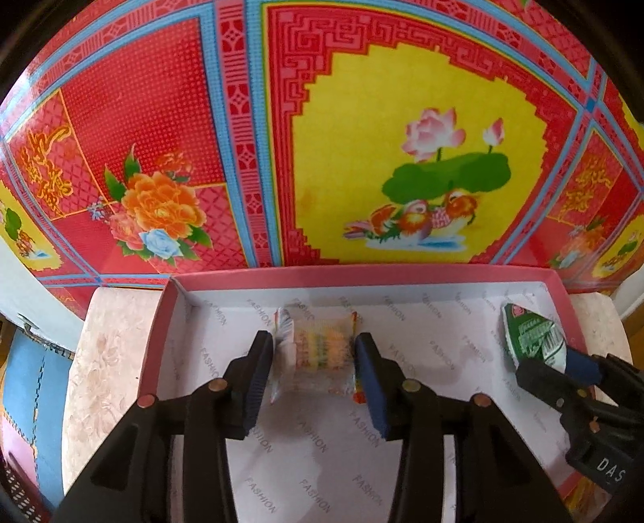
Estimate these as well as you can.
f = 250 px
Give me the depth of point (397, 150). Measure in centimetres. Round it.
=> 8 cm
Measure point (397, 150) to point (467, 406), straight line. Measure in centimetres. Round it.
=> 9 cm
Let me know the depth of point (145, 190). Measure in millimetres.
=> 84 mm
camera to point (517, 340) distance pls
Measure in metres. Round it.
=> 0.11 m
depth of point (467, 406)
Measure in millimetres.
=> 63 mm
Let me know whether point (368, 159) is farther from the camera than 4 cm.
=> yes
